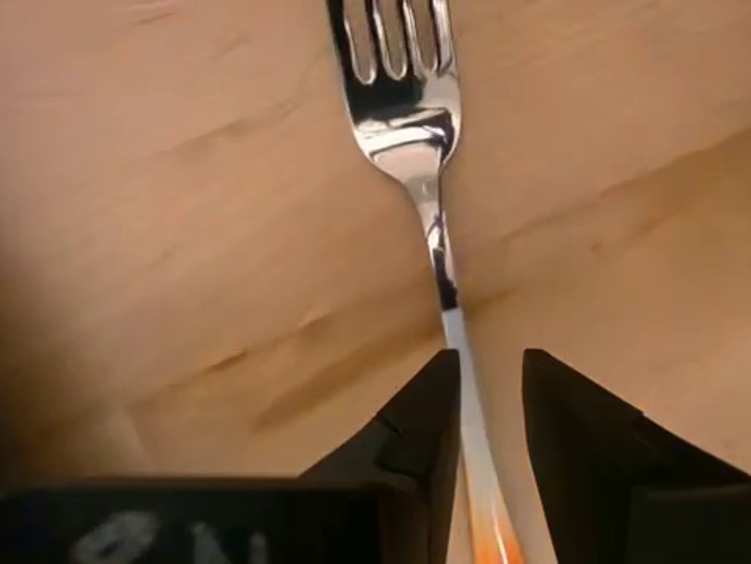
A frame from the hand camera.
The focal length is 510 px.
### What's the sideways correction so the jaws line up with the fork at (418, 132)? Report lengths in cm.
The left/right displacement of the fork at (418, 132) relative to the tool tip is 1.7 centimetres to the left.

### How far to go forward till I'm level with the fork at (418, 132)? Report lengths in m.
Looking down the gripper's axis, the fingertips are behind the fork at (418, 132) by 0.020 metres.

